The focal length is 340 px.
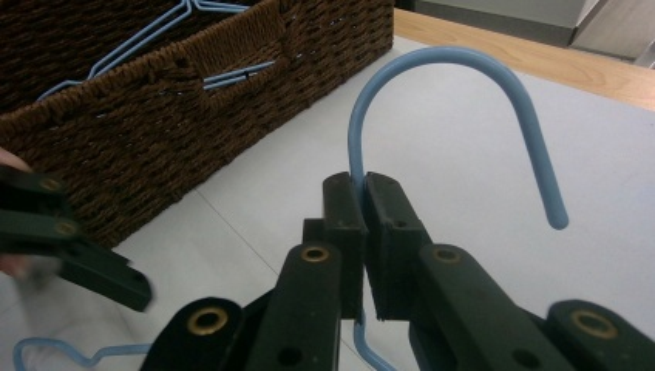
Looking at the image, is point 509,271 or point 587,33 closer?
point 509,271

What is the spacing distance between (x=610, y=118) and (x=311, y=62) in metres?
0.257

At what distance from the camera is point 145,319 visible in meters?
0.219

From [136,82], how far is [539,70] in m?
0.382

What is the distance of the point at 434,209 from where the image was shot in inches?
9.52

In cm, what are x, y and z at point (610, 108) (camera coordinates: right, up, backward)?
(23.7, 6.3, -27.7)

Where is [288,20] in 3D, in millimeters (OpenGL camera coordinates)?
(-31, 131, -267)

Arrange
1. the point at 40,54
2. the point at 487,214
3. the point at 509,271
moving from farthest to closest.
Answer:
the point at 40,54 > the point at 487,214 > the point at 509,271

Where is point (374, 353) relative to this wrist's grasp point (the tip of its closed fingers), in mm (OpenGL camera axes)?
(17, -84, -67)

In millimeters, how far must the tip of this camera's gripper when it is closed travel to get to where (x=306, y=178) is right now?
169

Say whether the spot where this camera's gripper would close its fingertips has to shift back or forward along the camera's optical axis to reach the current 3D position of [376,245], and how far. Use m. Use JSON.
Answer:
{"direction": "back", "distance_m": 0.030}

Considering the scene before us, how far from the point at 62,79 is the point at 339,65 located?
327mm

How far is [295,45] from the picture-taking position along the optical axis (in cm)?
28.7

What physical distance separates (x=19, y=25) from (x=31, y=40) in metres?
0.016

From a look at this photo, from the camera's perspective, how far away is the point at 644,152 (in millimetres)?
245

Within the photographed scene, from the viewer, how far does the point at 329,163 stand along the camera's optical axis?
0.939 feet

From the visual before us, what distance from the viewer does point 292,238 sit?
24.3cm

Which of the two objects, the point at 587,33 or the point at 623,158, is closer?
the point at 623,158

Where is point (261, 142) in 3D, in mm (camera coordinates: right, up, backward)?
(-61, 39, -314)

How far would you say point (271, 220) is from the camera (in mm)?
256

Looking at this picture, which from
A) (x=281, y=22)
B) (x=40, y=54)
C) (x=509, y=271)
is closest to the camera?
(x=509, y=271)

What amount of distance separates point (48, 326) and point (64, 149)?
12.3 centimetres

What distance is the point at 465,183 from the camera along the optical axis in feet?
0.827

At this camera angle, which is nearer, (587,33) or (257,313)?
(257,313)

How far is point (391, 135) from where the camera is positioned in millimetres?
297

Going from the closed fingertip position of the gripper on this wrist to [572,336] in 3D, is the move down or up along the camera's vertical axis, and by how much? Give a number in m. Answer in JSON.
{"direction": "down", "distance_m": 0.017}

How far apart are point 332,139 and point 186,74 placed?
131mm
